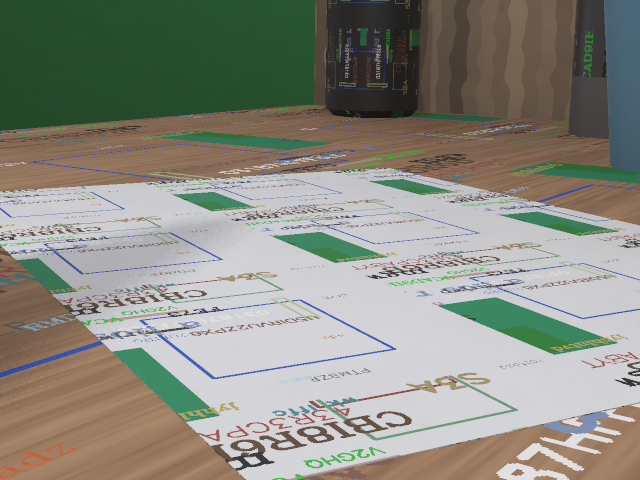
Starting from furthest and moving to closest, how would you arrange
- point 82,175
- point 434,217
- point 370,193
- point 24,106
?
point 24,106
point 82,175
point 370,193
point 434,217

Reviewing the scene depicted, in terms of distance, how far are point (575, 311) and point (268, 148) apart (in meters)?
0.356

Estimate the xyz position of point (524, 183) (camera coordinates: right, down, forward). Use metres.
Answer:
(0.094, -0.026, 0.454)

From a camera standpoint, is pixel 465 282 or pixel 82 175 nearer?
pixel 465 282

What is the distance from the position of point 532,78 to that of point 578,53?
165mm

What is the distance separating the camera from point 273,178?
0.458m

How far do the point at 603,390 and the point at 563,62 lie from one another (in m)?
0.669

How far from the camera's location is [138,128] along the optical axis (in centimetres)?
68.8

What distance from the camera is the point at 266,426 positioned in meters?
0.169

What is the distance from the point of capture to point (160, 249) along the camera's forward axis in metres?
0.305

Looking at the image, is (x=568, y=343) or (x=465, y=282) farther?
(x=465, y=282)

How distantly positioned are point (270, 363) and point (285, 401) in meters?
0.021

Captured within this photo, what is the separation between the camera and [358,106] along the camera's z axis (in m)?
0.792

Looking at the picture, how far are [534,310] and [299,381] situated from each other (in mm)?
77

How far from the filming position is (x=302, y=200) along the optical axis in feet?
1.306

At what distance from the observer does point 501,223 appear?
1.164 feet

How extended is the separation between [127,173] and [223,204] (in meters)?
0.100

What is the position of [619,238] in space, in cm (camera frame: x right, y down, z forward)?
(10.0, -0.1, 33.1)

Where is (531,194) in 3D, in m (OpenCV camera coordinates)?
(0.090, -0.019, 0.422)

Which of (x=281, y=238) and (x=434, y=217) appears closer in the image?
(x=281, y=238)

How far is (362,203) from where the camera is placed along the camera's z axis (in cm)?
39.3

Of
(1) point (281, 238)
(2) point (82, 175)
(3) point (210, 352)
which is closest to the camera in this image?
(3) point (210, 352)

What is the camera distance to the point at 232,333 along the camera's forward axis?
0.221 m
